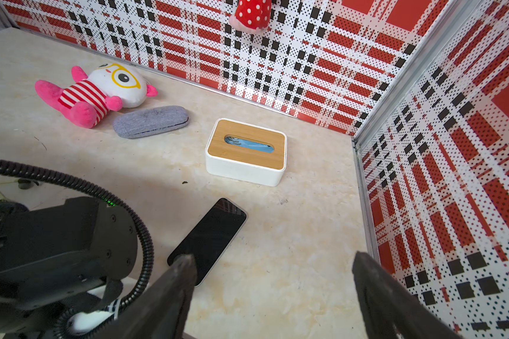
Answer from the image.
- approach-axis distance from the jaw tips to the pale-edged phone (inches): 8.0
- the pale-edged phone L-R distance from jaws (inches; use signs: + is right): -4.6
